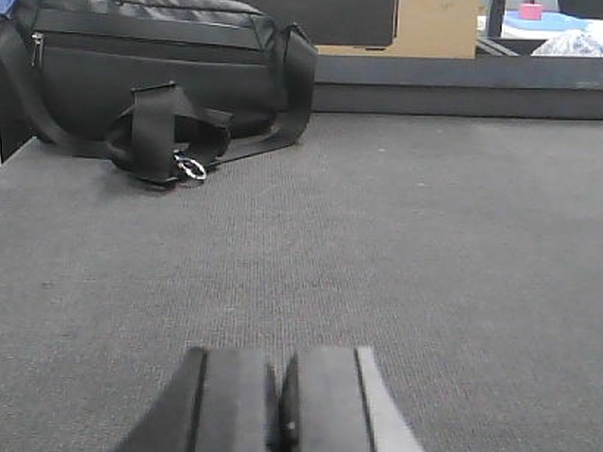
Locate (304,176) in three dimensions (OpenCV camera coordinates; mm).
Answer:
(3, -47, 687)

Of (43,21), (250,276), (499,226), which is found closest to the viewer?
(250,276)

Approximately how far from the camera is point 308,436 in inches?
3.39

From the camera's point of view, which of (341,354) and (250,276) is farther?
(250,276)

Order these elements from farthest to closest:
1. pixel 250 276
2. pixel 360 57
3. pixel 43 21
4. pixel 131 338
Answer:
pixel 360 57
pixel 43 21
pixel 250 276
pixel 131 338

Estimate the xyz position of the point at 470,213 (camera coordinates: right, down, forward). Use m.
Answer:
(0.142, -0.011, 0.620)

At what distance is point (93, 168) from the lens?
694 mm

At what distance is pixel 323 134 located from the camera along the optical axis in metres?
0.83

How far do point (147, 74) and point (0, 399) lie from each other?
0.46 m

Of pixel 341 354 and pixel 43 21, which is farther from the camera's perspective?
pixel 43 21

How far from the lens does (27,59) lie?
0.73m

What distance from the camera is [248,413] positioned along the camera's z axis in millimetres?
89

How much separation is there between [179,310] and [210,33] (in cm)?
40.8

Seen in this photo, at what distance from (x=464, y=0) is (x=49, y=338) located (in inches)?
27.31

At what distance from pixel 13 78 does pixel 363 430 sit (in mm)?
714

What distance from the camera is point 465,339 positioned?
1.414 feet

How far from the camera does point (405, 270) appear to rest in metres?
0.51

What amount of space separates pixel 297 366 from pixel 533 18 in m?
2.28

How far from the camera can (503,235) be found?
1.901 ft

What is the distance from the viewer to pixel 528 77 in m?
0.92

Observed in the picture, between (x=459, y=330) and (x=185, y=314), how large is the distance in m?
0.16

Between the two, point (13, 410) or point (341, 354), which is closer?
point (341, 354)

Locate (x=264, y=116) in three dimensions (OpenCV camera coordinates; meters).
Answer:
(-0.041, -0.122, 0.803)
